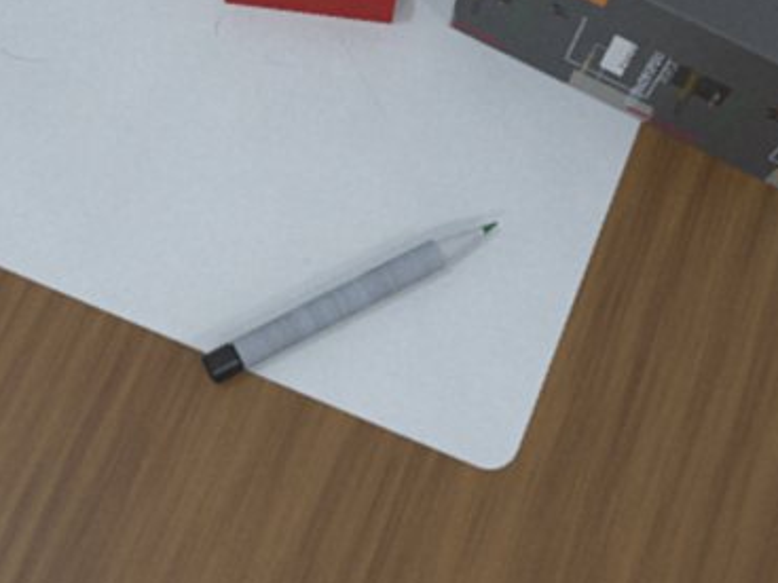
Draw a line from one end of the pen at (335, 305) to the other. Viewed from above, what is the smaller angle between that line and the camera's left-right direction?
Approx. 30°

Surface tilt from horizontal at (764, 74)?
Approx. 90°

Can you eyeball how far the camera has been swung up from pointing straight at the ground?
Approx. 20°

